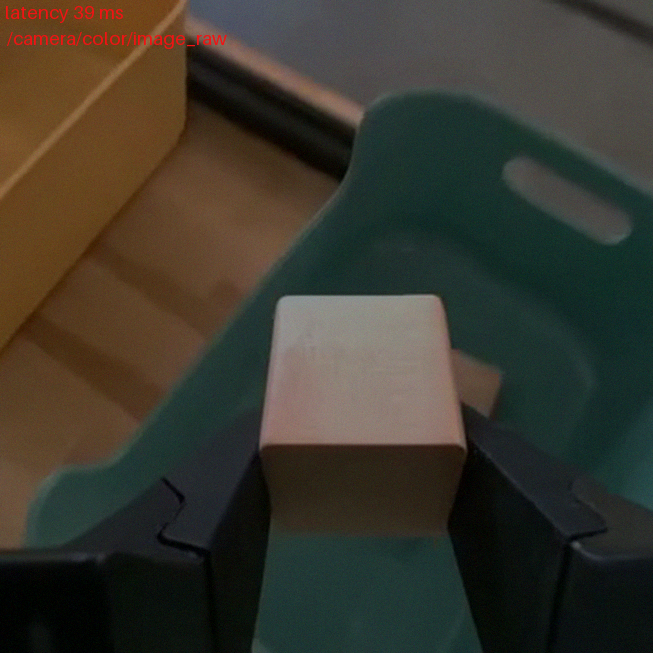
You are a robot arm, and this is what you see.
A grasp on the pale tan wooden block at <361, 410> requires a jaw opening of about 3.0 cm.
